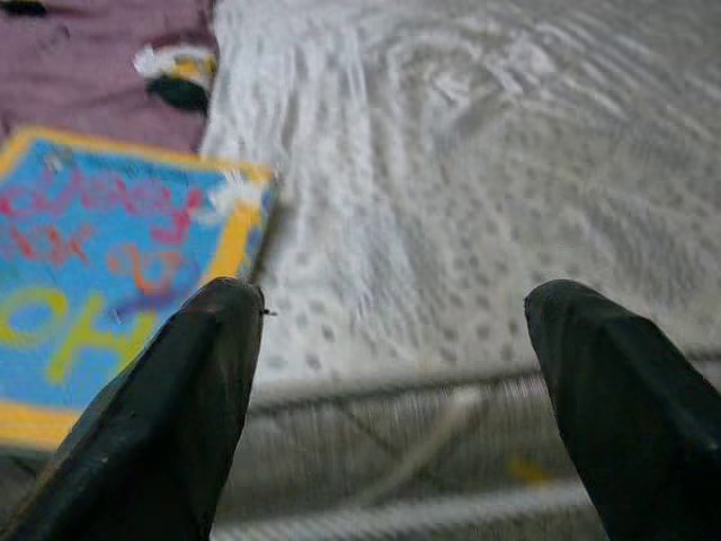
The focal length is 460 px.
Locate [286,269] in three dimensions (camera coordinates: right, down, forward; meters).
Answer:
(-0.041, 0.002, 0.261)

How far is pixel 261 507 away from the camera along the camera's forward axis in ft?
0.693

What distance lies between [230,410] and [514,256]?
0.730 ft

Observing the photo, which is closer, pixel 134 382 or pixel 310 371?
pixel 134 382

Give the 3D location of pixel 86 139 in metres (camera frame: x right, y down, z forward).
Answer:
(-0.173, -0.081, 0.292)

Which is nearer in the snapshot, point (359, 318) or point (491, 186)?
point (359, 318)

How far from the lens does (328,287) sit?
0.251 meters

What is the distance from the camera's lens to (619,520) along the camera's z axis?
7.0 cm

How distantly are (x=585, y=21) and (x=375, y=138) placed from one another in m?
0.430

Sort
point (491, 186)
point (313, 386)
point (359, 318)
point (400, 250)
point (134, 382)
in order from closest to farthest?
point (134, 382) < point (313, 386) < point (359, 318) < point (400, 250) < point (491, 186)

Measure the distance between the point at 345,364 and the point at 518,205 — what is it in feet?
0.549

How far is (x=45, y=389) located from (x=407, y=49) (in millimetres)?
485

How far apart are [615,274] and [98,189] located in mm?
299

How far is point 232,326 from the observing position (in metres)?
0.079

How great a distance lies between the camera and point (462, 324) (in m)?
0.233

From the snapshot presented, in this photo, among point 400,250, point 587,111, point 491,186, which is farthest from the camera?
point 587,111

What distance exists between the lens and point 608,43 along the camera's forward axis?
1.789 ft

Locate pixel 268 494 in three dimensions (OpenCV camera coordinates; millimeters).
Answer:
(-41, 102, 208)

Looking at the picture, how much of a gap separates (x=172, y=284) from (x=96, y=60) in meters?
0.317

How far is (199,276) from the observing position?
23.3cm

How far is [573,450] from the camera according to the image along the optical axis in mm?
84

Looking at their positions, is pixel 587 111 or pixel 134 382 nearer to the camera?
pixel 134 382

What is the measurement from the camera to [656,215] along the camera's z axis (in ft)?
0.979
